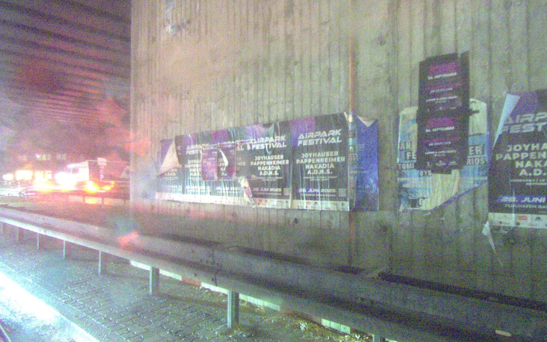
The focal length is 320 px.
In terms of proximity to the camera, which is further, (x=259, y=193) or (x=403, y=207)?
(x=259, y=193)

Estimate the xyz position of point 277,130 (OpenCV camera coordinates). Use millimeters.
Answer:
(38, -387, 3185)

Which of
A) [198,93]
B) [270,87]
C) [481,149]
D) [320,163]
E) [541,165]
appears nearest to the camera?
[541,165]

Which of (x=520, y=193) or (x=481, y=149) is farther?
(x=481, y=149)

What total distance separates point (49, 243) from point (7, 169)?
54496 mm

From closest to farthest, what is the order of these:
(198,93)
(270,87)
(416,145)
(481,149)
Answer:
(481,149) < (416,145) < (270,87) < (198,93)

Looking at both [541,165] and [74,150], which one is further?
[74,150]

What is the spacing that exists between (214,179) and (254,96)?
3.47ft

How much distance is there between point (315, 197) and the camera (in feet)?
9.68

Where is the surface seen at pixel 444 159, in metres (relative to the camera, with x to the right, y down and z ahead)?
(1.20, -0.08, 2.33)

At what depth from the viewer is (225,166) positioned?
11.9 feet

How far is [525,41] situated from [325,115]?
141 cm

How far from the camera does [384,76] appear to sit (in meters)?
2.68

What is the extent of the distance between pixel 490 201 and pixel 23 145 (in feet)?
238

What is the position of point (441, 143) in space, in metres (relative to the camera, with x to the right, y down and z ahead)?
(1.19, -0.19, 2.34)

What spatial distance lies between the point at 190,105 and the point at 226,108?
2.18ft

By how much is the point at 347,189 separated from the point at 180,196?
2.29 m

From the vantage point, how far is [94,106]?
1580cm

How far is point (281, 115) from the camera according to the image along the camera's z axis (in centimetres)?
321

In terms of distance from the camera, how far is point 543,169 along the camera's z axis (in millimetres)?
2013

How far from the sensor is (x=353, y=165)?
276 cm

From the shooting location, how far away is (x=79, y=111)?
16.8 m

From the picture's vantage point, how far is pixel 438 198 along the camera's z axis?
7.70 feet
